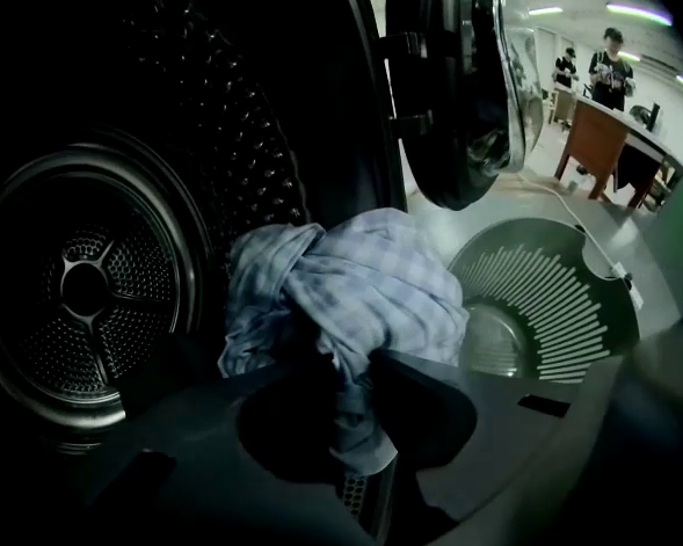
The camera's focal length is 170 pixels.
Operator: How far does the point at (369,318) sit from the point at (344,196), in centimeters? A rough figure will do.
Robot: 11 centimeters
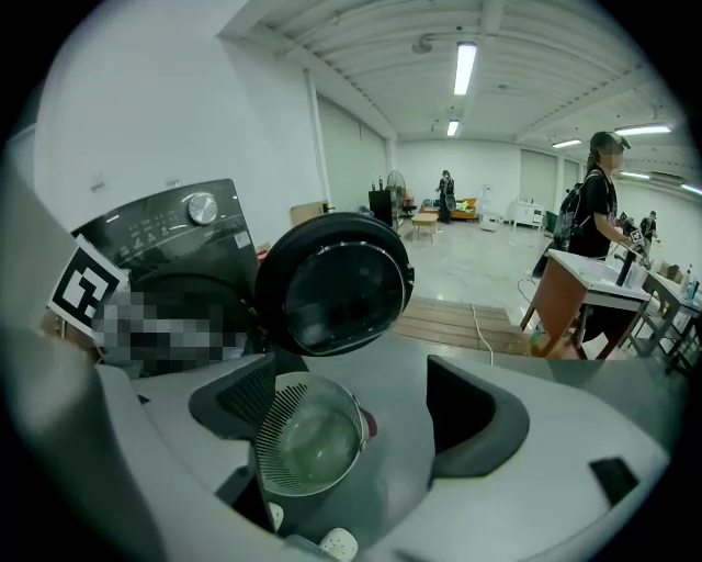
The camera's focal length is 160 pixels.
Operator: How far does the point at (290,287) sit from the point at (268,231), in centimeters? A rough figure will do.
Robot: 117 centimeters
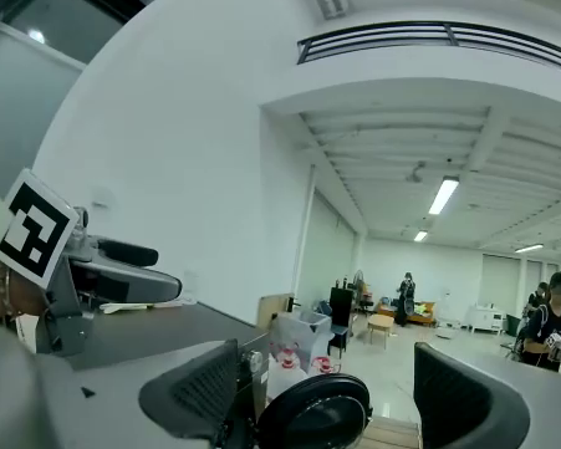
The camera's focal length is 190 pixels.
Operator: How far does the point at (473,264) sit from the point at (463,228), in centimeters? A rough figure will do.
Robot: 172 centimeters
